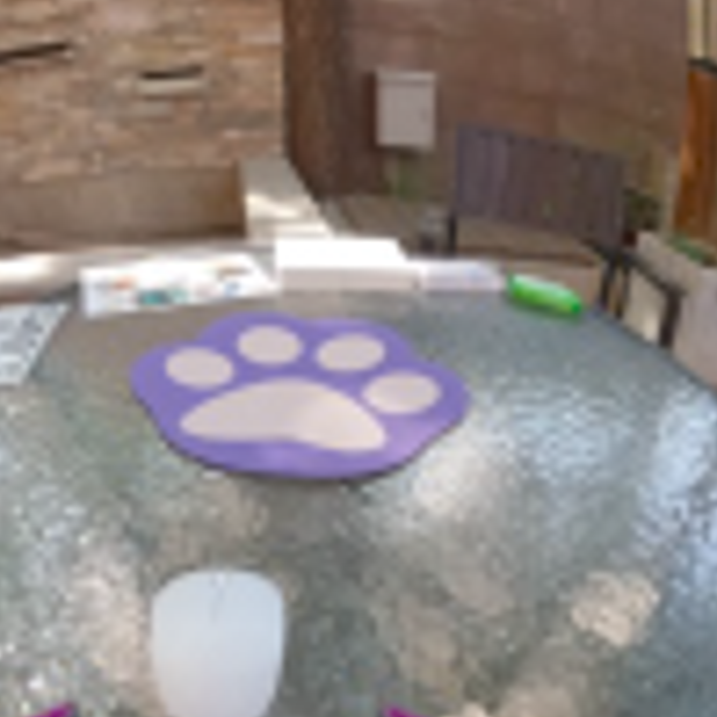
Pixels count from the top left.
Query: Please identify which of the spot at [271, 496] and the spot at [126, 568] is nearest the camera.
[A] the spot at [271, 496]
[B] the spot at [126, 568]
Result: [B] the spot at [126, 568]
Query: Please identify which of the spot at [611, 191] and the spot at [213, 590] is nearest the camera.
[A] the spot at [213, 590]
[B] the spot at [611, 191]
Result: [A] the spot at [213, 590]
Query: Please identify which of the spot at [278, 525] and the spot at [554, 474] is nearest the camera.
[A] the spot at [278, 525]
[B] the spot at [554, 474]
Result: [A] the spot at [278, 525]
